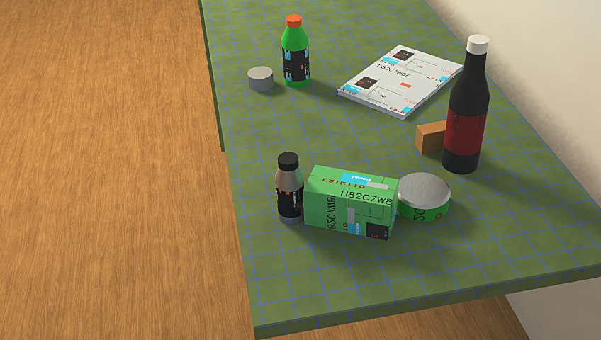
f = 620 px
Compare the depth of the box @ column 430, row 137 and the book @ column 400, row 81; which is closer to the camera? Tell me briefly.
The box is in front.

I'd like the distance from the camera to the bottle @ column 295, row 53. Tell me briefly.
That's 1.20 meters.

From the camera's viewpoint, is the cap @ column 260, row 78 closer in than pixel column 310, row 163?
no

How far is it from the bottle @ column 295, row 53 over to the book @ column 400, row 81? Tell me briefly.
Somewhere around 0.22 meters.

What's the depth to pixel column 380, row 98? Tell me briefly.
1.19 meters, roughly.

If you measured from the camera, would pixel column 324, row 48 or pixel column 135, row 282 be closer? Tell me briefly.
Pixel column 324, row 48 is nearer.

